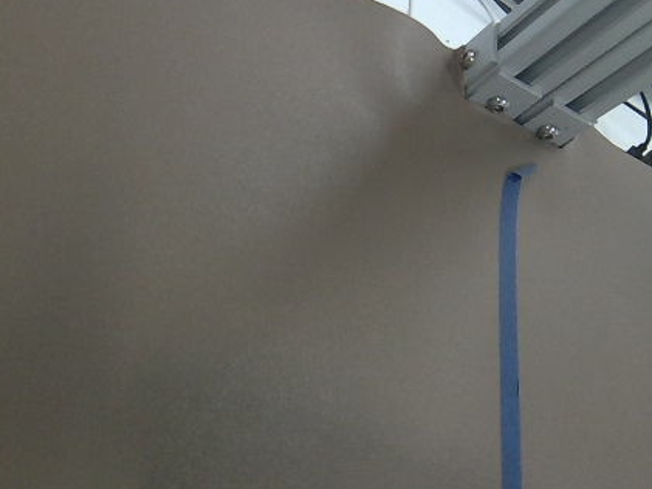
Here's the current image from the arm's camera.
Operator: What depth would a depth sensor at the camera report for the spot at column 497, row 53?
Robot: 326 mm
Operator: Along the viewing direction, how far away is the spot at column 163, row 217?
Robot: 238 mm
Operator: Need the farther of the spot at column 443, row 161 and the spot at column 115, row 469 from the camera.
Robot: the spot at column 443, row 161
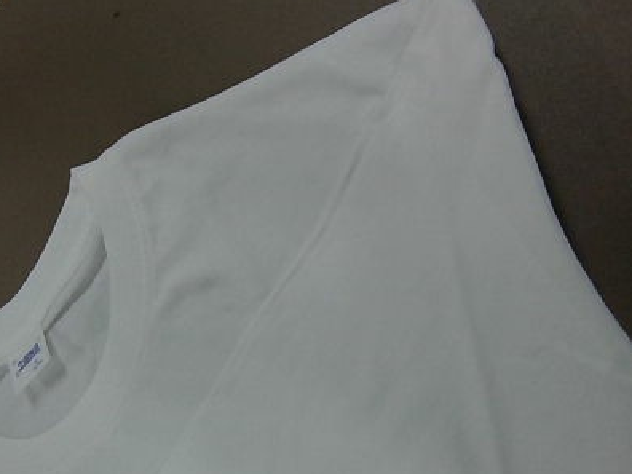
Operator: What depth would a depth sensor at the camera report for the spot at column 55, row 454?
Robot: 368 mm
Operator: Along the viewing direction, how far away is the spot at column 358, row 184?
Robot: 308 mm
Operator: Need the farther of the spot at column 388, row 312 and the spot at column 56, row 409 from the camera.
Robot: the spot at column 56, row 409
